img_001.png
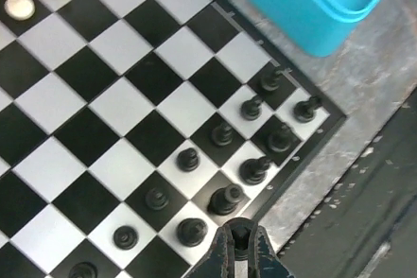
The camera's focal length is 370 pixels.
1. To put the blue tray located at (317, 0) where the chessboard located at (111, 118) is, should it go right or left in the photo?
left
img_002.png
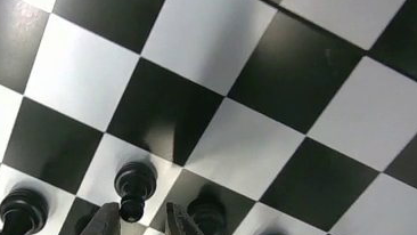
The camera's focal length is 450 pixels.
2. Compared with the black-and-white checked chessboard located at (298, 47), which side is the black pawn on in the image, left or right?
left
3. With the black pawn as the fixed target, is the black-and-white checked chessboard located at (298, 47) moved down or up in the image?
down
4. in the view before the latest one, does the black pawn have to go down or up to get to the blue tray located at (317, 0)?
up
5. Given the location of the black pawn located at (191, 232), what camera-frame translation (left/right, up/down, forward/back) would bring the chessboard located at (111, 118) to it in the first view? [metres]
right 0.06 m, down 0.08 m, back 0.01 m
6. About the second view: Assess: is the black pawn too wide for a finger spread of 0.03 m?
no
